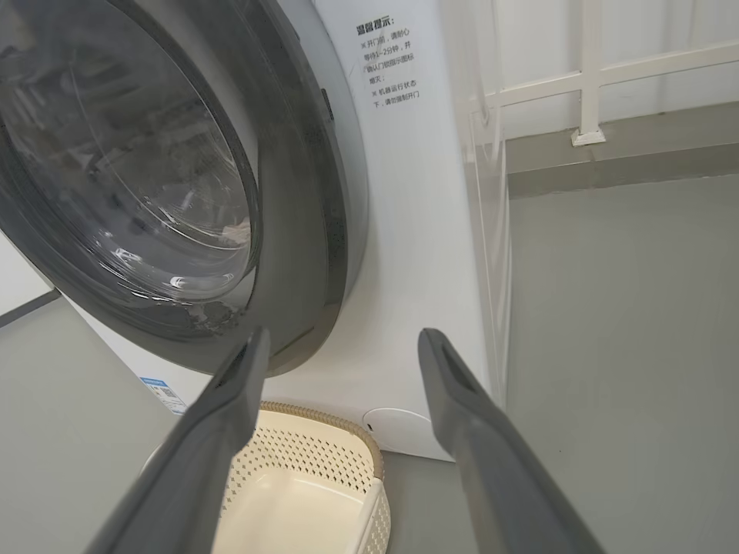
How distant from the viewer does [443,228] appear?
27.1 cm

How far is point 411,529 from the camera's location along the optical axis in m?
0.429

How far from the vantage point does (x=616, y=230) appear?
30.11 inches

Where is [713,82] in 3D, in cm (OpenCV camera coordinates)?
(77.1, -43.7, 88.3)

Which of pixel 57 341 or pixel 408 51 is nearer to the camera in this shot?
pixel 408 51

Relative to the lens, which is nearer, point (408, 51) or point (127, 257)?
point (408, 51)

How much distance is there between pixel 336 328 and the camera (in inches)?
14.62

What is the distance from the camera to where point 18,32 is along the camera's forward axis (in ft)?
0.829

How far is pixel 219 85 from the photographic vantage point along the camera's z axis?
209 mm

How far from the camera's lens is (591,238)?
0.764 m

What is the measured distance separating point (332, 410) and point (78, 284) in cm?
34.3

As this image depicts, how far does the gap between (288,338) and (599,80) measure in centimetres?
89.5

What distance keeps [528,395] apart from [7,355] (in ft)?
4.904

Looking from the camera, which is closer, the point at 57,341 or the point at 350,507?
the point at 350,507

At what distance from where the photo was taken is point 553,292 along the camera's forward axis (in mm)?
674

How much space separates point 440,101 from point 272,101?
0.315 ft

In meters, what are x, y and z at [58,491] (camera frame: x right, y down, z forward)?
(-0.552, 0.383, 0.603)
